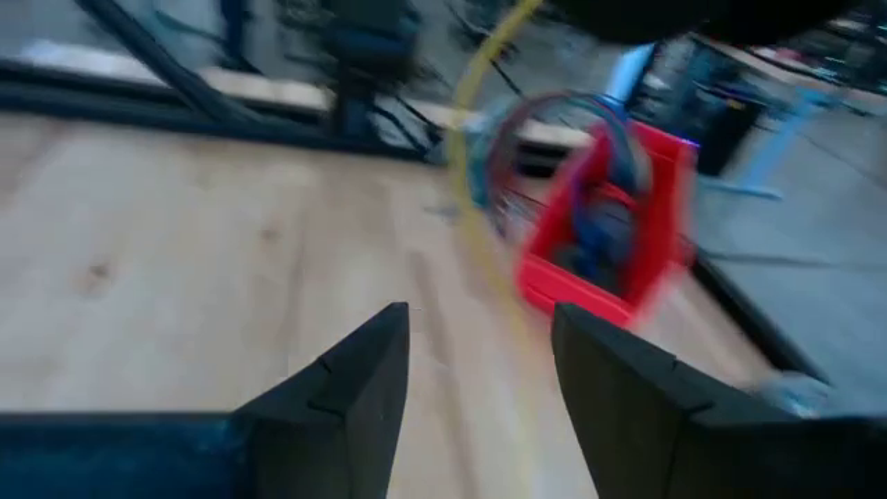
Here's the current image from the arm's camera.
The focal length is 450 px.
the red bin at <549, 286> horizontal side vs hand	right
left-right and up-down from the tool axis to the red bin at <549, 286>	right: 0.08 m, down: 0.10 m
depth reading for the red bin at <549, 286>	0.36 m
